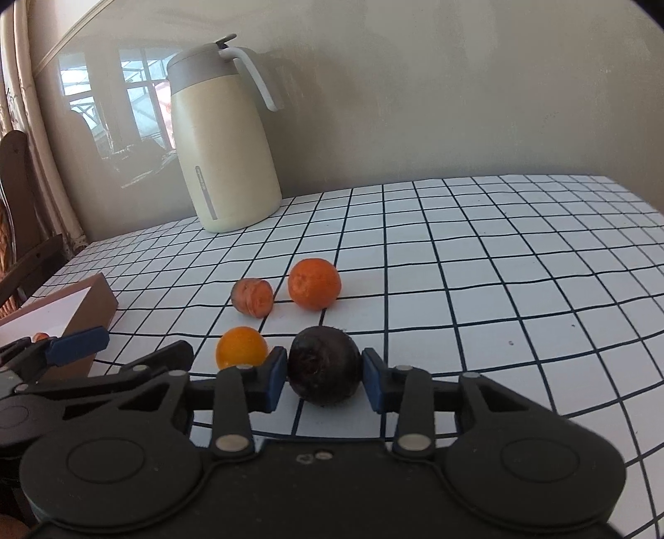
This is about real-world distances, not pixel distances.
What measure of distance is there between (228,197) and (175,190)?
0.246m

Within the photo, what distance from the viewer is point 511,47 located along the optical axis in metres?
0.308

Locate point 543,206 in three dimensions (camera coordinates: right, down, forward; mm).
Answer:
(269, -92, 305)

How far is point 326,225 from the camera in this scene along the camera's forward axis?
36.7 cm

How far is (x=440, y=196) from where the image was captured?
0.378 m

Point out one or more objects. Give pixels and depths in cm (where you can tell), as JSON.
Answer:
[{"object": "orange mandarin", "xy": [314, 284], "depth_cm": 21.9}, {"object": "carrot chunk", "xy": [253, 297], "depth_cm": 23.0}, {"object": "dark purple-brown round fruit", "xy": [324, 365], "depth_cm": 13.0}, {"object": "wooden chair", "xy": [17, 232]}]

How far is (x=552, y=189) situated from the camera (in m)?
0.340

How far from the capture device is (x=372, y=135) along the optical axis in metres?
0.442

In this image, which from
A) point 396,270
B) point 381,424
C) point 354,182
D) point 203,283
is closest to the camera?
point 381,424

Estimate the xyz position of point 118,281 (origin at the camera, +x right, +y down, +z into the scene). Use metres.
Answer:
(-0.298, 0.000, 0.375)

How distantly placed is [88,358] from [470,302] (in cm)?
33.6

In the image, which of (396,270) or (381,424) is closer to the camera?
(381,424)

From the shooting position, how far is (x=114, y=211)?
0.605 m

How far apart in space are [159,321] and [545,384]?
12.33 inches

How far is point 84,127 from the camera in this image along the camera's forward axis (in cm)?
49.1

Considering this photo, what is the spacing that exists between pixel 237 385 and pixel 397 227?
278 mm

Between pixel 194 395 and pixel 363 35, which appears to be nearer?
pixel 194 395

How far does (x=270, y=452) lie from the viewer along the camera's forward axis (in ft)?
0.177
